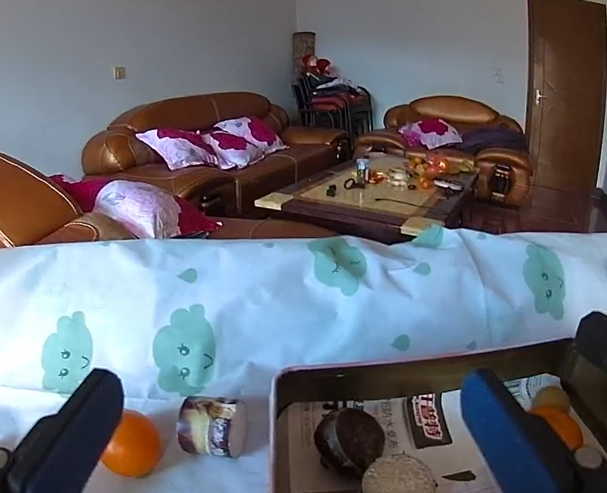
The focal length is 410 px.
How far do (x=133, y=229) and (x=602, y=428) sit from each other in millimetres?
1258

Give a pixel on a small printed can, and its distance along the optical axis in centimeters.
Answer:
(212, 426), 18.9 centimeters

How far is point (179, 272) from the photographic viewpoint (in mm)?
287

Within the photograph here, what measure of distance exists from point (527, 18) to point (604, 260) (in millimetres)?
4306

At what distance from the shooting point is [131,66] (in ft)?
8.336

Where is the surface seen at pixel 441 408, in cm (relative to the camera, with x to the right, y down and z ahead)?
(8.4, 9.8, 22.2)

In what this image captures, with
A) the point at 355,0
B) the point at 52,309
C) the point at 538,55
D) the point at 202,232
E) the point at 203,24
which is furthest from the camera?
the point at 355,0

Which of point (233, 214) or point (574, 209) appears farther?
point (574, 209)

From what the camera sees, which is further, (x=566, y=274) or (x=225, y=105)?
(x=225, y=105)

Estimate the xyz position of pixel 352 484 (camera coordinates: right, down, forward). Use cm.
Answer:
(2.6, 12.1, 18.2)

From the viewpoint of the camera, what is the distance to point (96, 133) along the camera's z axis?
95.30 inches

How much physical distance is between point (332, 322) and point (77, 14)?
9.128 feet

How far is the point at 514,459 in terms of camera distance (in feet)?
0.238

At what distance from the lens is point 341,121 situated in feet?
12.985

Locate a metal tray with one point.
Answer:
(282,473)

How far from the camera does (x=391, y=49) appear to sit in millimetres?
3975

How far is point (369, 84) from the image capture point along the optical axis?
13.848 ft

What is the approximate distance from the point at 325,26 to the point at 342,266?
4657 millimetres

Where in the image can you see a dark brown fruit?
(347, 440)

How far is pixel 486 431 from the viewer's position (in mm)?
87
